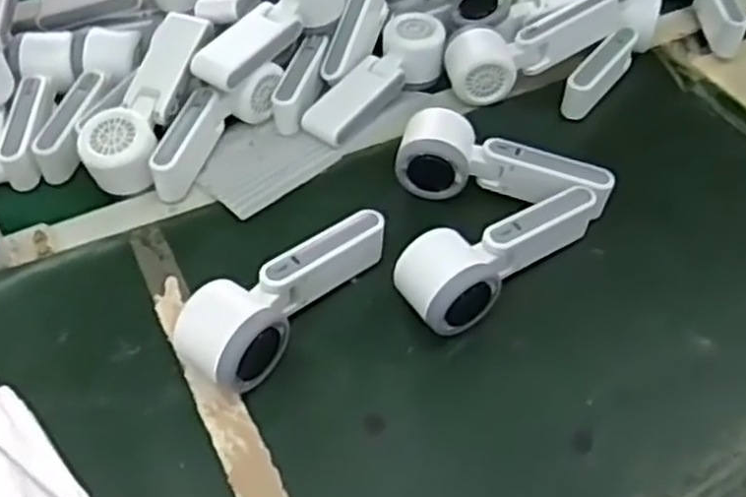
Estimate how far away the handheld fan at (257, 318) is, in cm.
53.5
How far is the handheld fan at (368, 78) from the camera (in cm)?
69.8
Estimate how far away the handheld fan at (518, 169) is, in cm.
62.7
